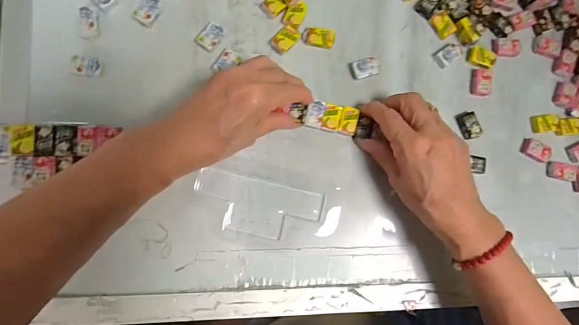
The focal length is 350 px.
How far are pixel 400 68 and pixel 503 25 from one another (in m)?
0.119

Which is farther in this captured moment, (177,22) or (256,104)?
(177,22)

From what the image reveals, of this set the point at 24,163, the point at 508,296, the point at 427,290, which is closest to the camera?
the point at 508,296

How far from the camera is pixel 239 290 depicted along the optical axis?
31.4 centimetres

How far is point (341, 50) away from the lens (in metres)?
0.349

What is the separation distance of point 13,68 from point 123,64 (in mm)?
92

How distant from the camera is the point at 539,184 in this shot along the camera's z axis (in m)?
0.352

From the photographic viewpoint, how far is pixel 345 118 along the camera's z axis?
334mm

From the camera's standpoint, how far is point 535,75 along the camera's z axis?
14.55 inches

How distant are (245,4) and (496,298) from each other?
339 mm

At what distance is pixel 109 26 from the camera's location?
33.2 cm

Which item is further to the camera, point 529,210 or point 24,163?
point 529,210

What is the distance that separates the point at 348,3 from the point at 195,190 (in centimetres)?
24.1

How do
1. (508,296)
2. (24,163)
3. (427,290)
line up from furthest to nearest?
(427,290) → (24,163) → (508,296)

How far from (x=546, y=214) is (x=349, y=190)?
213 mm

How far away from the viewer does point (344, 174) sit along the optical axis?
1.088 ft

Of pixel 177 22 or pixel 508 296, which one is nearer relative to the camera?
pixel 508 296

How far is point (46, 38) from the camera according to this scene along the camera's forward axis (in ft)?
1.069

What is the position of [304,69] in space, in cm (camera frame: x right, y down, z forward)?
(1.4, -9.0, 34.0)

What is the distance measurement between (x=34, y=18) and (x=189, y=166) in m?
0.221

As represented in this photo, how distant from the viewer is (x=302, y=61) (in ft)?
1.115

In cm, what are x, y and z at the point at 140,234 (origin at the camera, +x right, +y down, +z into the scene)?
(-13.2, 6.5, 31.3)

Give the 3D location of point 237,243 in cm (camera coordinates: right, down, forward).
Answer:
(-4.7, 7.5, 32.1)
